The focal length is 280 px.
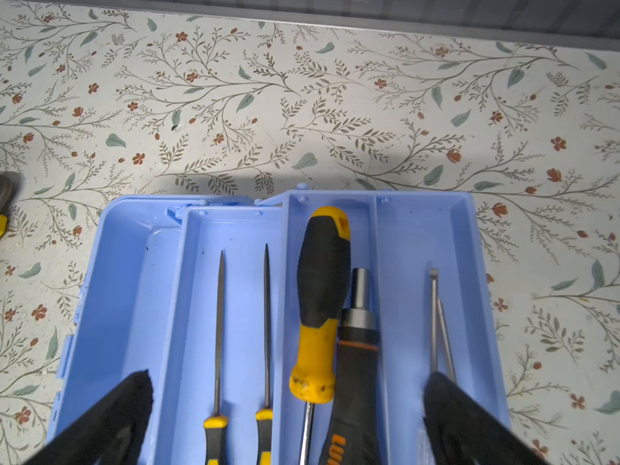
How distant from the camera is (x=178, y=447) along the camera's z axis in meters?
0.19

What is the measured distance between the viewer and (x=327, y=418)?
0.16 meters

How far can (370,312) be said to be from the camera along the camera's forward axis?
0.17 m

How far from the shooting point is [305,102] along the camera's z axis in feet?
1.20

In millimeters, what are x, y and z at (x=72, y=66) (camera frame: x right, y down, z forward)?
(-357, -234, 386)

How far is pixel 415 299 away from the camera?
0.19 meters

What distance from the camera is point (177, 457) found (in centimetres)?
19.1

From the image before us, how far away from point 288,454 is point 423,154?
1.023 feet

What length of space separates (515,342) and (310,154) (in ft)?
0.92

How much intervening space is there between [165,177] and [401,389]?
1.072 feet

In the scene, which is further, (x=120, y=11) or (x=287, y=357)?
(x=120, y=11)

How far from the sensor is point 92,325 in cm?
23.3

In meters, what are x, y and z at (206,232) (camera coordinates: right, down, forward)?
(-0.091, 0.000, 0.236)

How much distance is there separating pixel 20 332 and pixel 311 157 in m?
0.38

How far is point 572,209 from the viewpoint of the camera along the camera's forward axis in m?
0.32

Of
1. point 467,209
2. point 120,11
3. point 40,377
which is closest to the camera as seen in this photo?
point 467,209

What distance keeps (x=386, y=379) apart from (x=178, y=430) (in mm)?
153

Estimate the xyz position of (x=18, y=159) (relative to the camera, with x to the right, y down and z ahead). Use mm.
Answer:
(-398, -94, 346)

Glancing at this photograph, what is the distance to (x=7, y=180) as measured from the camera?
320 millimetres

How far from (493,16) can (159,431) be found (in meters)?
0.58

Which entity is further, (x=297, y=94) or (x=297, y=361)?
(x=297, y=94)

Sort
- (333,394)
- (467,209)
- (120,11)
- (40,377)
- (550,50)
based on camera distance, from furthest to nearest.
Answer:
(120,11)
(550,50)
(40,377)
(467,209)
(333,394)

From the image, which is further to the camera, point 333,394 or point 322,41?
point 322,41
